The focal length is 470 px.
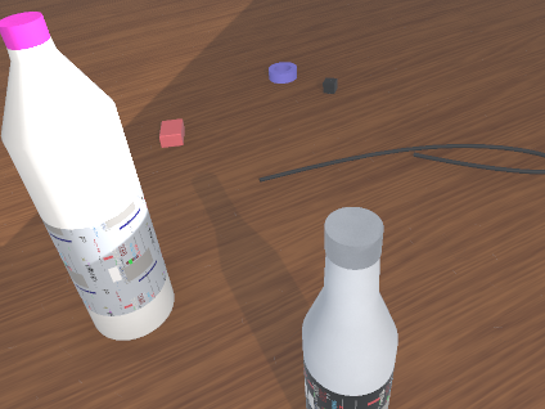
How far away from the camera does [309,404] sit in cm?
34.6

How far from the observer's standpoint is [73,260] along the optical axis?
40.3 centimetres

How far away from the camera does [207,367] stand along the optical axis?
44.8cm

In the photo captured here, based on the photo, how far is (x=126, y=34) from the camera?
1167mm

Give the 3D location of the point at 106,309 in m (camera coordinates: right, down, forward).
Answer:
(-0.158, 0.099, 0.444)

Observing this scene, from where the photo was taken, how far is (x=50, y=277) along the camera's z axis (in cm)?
54.8

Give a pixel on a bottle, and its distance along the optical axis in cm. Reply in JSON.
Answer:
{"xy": [82, 183], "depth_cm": 35.1}

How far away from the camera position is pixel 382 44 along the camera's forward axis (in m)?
0.99

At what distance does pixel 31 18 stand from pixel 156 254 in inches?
9.16

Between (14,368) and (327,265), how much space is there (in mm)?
369

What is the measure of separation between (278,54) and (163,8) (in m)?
0.51

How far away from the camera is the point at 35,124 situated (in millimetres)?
321

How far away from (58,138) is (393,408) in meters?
0.34

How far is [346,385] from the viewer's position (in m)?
0.29

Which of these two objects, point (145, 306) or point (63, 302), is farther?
point (63, 302)

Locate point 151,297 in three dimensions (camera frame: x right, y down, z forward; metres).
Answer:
(-0.119, 0.091, 0.459)
